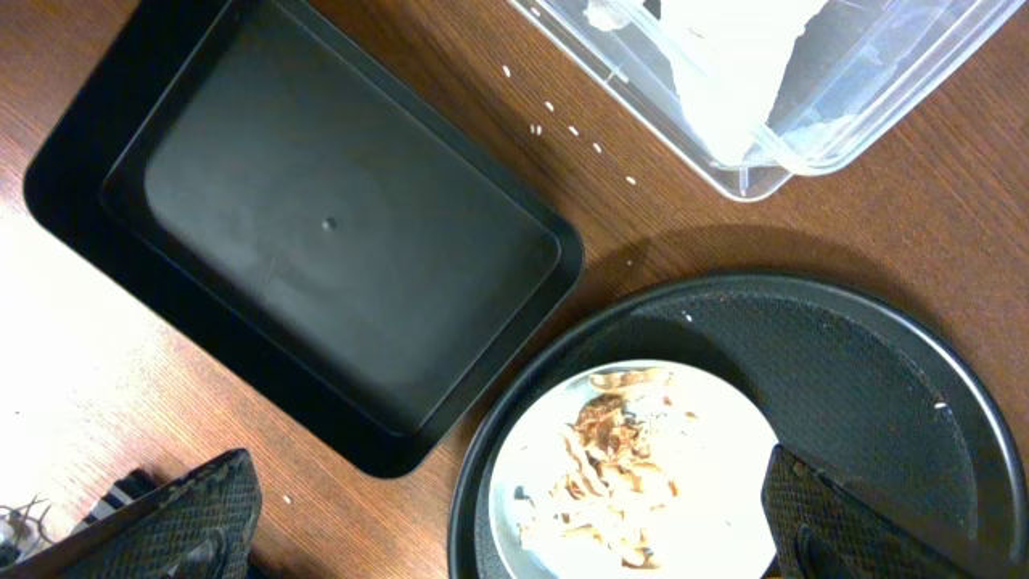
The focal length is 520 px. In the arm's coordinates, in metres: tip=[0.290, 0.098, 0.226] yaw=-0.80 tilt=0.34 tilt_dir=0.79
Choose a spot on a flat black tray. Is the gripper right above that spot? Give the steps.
Flat black tray: pixel (322, 242)
Spot straight below the gripper: (516, 302)
Error right in the image ≈ -0.122 m
Error up in the image ≈ 0.036 m
Image right, in the arm's axes = (cos(yaw), sin(yaw)) = (cos(-0.80), sin(-0.80)) = (0.697, -0.717)
Image up, in the arm's axes = (-sin(yaw), cos(yaw)) = (0.717, 0.697)
Move = error right × image right + error up × image up = -0.122 × (0.697, -0.717) + 0.036 × (0.717, 0.697) = (-0.059, 0.113) m
New position = tip + move = (0.290, 0.098) + (-0.059, 0.113) = (0.231, 0.211) m
Length of the move = √((-0.059)² + 0.113²) = 0.127 m
Lined up (within 0.02 m)? 0.127 ≥ 0.02, so no
